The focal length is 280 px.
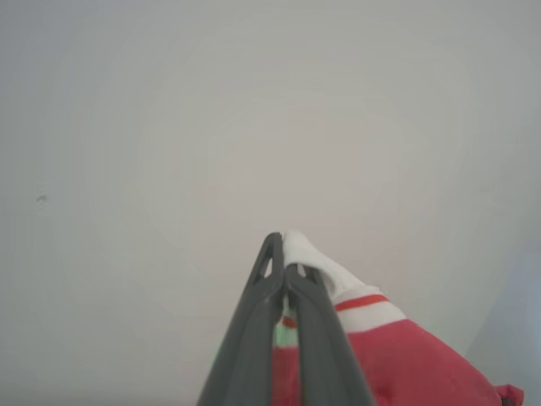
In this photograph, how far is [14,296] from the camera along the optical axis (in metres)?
0.237

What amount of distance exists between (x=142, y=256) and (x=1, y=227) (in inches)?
4.22

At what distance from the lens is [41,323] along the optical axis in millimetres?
248

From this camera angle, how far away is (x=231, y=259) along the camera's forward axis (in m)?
0.292

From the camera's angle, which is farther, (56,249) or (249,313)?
(56,249)

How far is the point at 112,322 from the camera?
26.6 centimetres

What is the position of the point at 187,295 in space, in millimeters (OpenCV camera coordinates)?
(-82, 91, 283)

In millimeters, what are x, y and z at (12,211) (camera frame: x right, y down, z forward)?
(-204, 7, 224)

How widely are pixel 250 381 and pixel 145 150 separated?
0.234 metres

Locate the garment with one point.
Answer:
(407, 356)

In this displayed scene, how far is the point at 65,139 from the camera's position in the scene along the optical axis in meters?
0.227

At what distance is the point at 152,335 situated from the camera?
280 millimetres

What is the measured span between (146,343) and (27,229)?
0.147 m

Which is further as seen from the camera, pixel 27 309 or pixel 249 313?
pixel 27 309

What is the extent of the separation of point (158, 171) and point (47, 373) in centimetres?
22.0

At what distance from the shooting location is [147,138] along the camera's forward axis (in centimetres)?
24.9

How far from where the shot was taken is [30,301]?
9.51 inches

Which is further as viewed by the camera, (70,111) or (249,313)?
(70,111)
